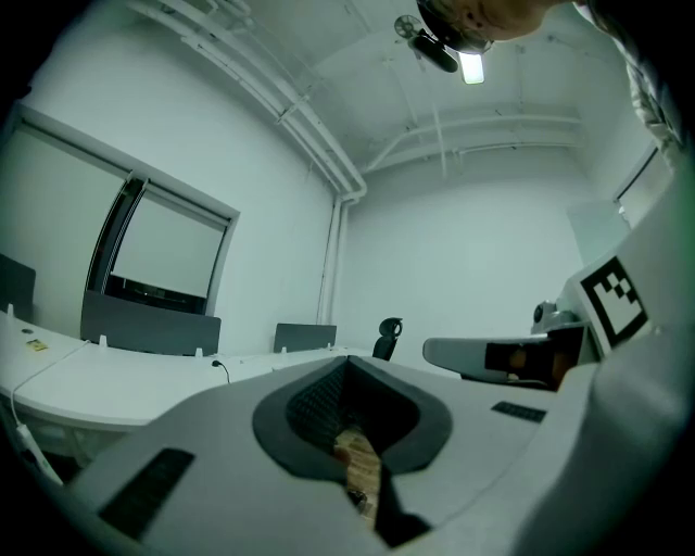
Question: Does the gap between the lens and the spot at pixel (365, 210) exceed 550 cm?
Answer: no

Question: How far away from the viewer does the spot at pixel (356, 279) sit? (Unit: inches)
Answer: It's 83 in away.

